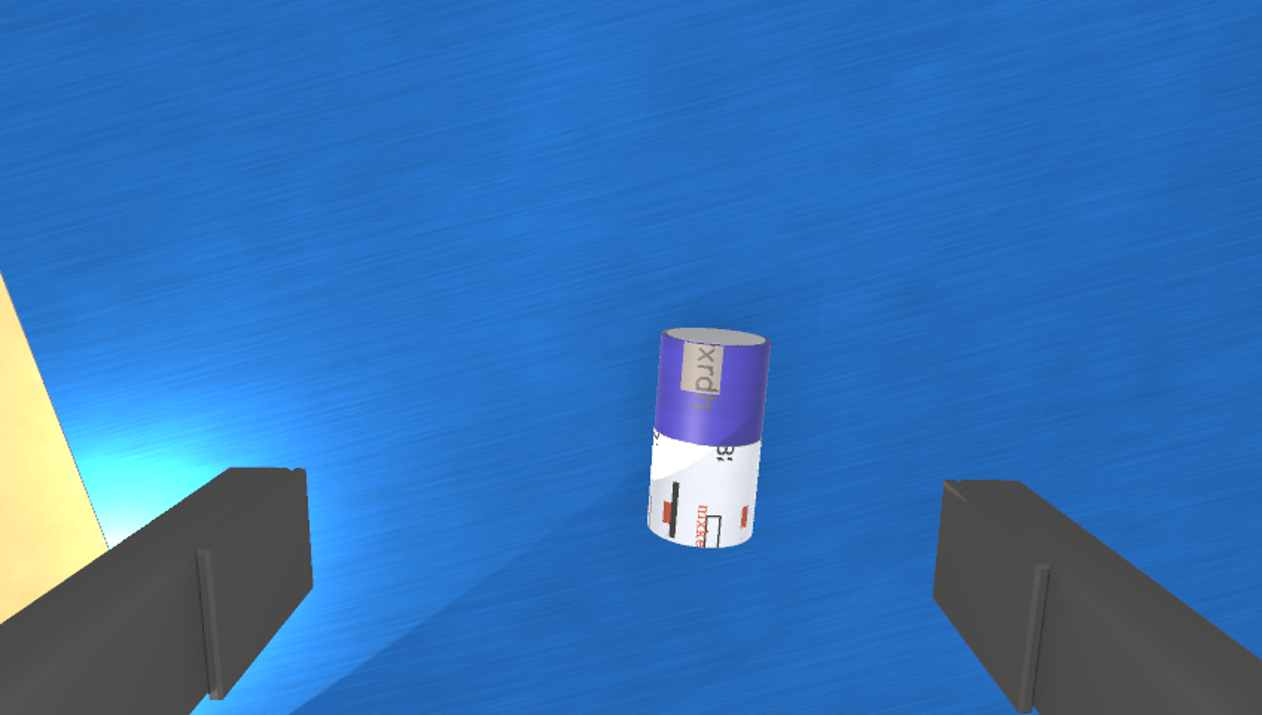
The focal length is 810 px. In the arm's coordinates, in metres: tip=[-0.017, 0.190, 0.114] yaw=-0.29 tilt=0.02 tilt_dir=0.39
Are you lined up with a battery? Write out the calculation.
Battery: at (707, 435)
Spot straight below the gripper: (619, 361)
Gap right in the picture ≈ 0.025 m
Gap up in the picture ≈ -0.015 m
Picture right, in the arm's axes = (cos(yaw), sin(yaw)) = (cos(-0.29), sin(-0.29)) = (0.958, -0.286)
Picture up, in the arm's axes = (-sin(yaw), cos(yaw)) = (0.286, 0.958)
Move = gap right * picture right + gap up * picture up = 0.025 * (0.958, -0.286) + (-0.015) * (0.286, 0.958) = (0.020, -0.022) m
Goal = tip + move = (-0.017, 0.190) + (0.020, -0.022) = (0.003, 0.168) m
Distance to move = sqrt(0.020^2 + (-0.022)^2) = 0.030 m
Lined up (within 0.02 m)? 0.030 >= 0.02, so no
